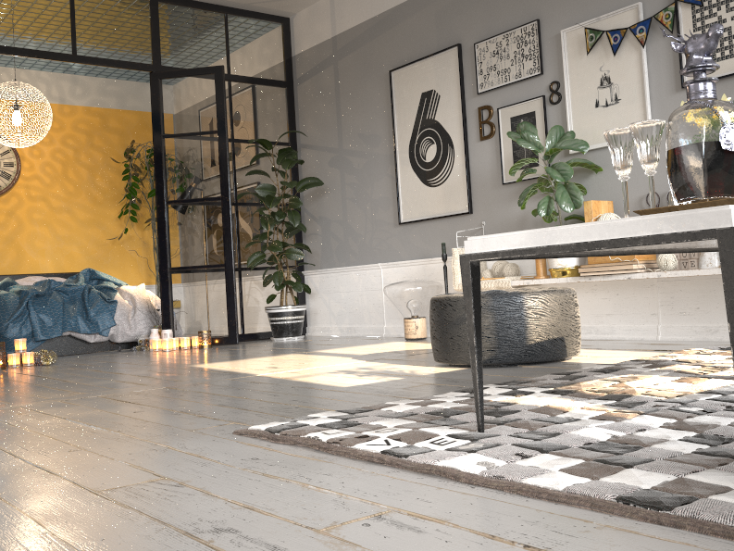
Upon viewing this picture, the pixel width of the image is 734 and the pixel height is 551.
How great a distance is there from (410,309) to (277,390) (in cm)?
260

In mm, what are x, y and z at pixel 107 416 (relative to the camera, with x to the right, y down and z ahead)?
(-919, 498, 2947)

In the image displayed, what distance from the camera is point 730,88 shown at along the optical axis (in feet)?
14.0

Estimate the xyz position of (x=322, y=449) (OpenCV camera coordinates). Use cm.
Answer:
(-11, 43, 203)

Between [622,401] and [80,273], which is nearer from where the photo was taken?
[622,401]

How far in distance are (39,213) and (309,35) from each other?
3630mm

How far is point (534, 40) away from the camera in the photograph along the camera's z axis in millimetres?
5293

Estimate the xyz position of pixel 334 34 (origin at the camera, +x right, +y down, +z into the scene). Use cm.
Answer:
(-28, -211, 713)

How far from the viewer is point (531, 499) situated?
1.47 meters

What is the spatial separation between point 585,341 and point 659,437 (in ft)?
10.2

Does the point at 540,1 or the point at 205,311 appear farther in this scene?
the point at 205,311

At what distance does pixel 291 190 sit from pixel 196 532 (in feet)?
20.8

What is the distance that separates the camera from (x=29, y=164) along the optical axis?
8.80 meters

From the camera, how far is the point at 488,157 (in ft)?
18.7

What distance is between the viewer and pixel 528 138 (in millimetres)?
4774

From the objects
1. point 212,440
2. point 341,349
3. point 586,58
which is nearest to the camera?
point 212,440

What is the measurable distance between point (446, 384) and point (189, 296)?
4004mm

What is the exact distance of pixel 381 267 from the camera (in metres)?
6.69

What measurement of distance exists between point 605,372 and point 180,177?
4618 mm

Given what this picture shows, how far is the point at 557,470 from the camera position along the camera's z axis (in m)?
1.61

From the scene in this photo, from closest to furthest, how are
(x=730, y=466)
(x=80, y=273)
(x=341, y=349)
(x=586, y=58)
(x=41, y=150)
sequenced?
(x=730, y=466) < (x=586, y=58) < (x=341, y=349) < (x=80, y=273) < (x=41, y=150)

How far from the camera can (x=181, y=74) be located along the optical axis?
22.4 ft

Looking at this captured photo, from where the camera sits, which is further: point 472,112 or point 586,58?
point 472,112
